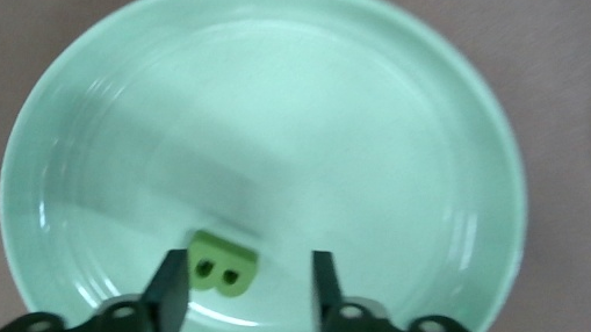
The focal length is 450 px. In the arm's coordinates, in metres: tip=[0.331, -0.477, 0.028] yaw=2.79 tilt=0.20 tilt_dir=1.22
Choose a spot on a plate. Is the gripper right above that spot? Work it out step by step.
Plate: at (261, 117)
Where the gripper would land: (252, 249)
Offset right in the image ≈ 0.007 m
Offset up in the image ≈ 0.058 m
Image right, in the arm's axes = (cos(yaw), sin(yaw)) = (cos(2.79), sin(2.79)) = (-0.939, 0.344)
Image up, in the arm's axes = (-sin(yaw), cos(yaw)) = (-0.344, -0.939)
Move = offset right × image right + offset up × image up = 0.007 × (-0.939, 0.344) + 0.058 × (-0.344, -0.939) = (-0.027, -0.052) m
New position = tip + move = (0.331, -0.477) + (-0.027, -0.052) = (0.304, -0.529) m
Length of the move = √((-0.027)² + (-0.052)²) = 0.059 m
Lined up (within 0.02 m)? 0.059 ≥ 0.02, so no
